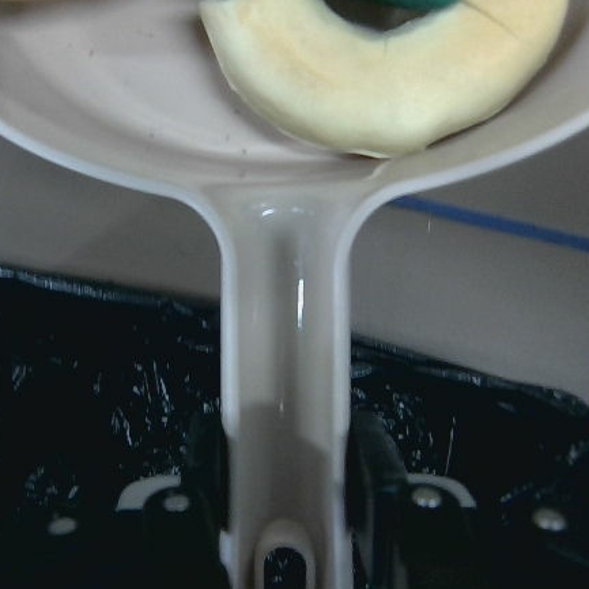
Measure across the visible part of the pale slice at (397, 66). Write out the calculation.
Actual span: about 9.8 cm
Endpoints: (222, 71), (544, 62)
Apparent span = sqrt((544 - 222)^2 + (71 - 62)^2) = 322 px
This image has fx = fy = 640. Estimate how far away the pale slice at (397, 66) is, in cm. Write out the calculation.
Distance = focal length * actual span / apparent span = 640 * 9.8 / 322 = 19.5 cm
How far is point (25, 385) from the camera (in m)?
0.359
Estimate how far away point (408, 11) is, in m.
0.207
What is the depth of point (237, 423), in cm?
15.6
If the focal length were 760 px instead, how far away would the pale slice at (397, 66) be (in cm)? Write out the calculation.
Distance = focal length * actual span / apparent span = 760 * 9.8 / 322 = 23.1 cm
